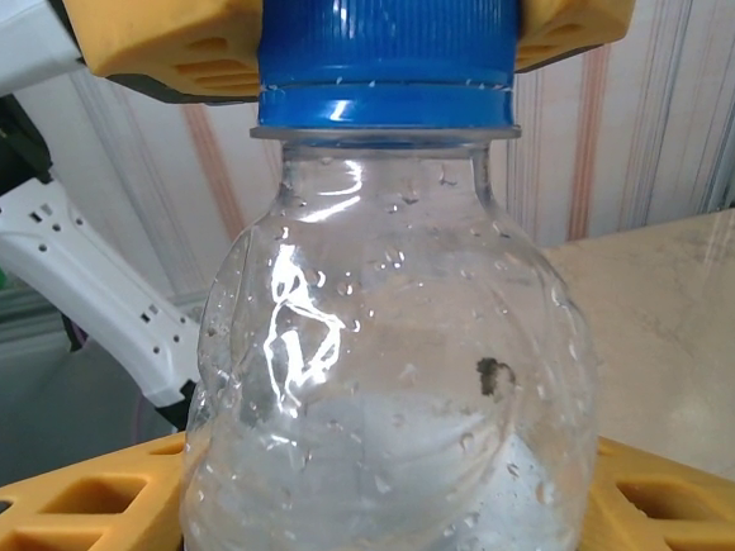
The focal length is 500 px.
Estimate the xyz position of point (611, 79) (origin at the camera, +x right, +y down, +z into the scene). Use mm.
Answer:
(330, -266, 659)

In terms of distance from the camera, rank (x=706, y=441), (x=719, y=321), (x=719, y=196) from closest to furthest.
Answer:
(x=706, y=441) → (x=719, y=321) → (x=719, y=196)

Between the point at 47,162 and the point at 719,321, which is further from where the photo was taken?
the point at 719,321

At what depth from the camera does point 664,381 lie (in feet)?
1.707

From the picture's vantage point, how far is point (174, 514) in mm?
70

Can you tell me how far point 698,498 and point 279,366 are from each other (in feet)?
0.195

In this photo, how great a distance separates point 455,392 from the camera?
6.0 cm

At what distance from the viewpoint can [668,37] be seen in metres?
0.633

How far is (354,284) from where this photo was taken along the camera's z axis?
0.211ft

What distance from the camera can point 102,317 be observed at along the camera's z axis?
1.266 ft

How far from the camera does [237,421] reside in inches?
2.51

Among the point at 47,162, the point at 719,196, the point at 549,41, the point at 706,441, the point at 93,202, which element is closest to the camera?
the point at 549,41

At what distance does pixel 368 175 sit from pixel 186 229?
27.30 inches

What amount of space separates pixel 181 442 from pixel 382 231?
0.167 ft

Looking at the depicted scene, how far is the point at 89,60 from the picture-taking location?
0.061 m

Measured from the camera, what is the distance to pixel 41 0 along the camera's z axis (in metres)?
0.211

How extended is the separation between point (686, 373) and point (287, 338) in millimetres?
587

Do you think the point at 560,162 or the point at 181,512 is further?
the point at 560,162

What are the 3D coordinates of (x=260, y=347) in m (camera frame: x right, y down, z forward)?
(-0.014, 0.009, 0.065)

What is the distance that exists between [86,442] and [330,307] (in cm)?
63.7

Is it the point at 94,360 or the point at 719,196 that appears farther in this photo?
the point at 719,196

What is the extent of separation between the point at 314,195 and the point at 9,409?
2.465 feet

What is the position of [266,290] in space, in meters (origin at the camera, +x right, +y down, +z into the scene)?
(-0.014, 0.002, 0.068)
